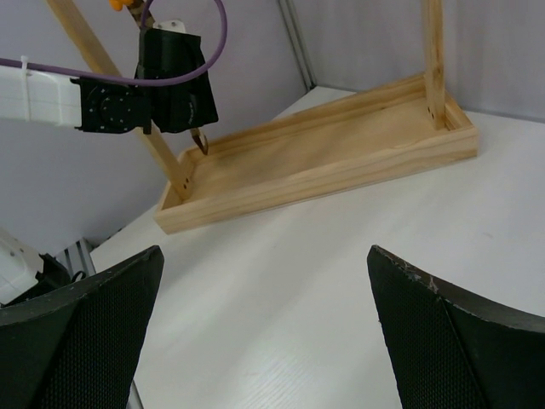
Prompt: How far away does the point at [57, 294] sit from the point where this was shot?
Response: Around 9.1 cm.

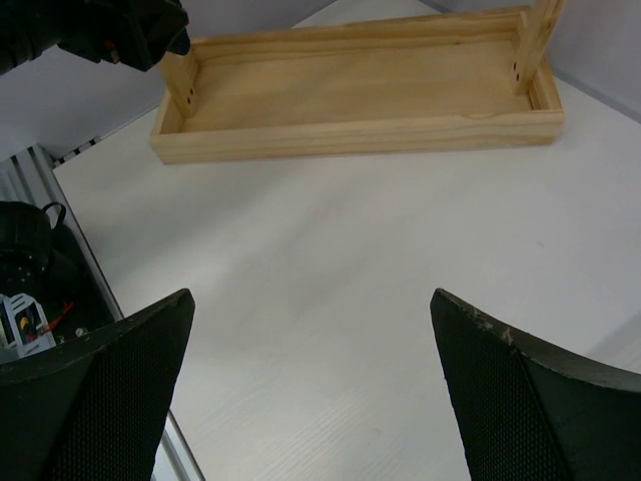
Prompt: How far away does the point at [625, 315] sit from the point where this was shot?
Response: Around 41.8 cm.

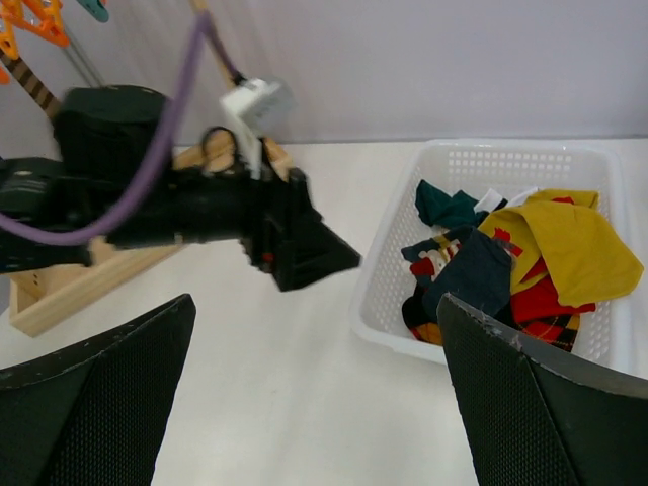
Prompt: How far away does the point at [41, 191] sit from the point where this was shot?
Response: Around 27.1 cm.

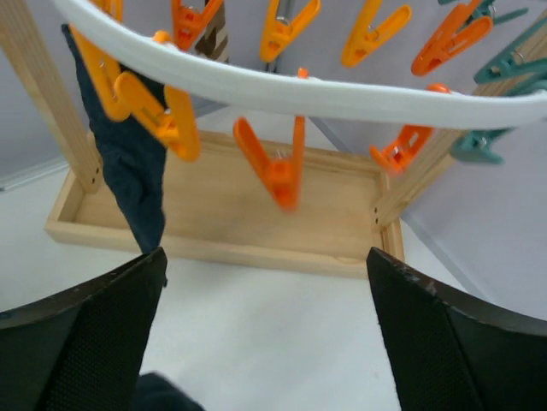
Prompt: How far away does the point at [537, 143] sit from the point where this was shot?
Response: Around 44.6 cm.

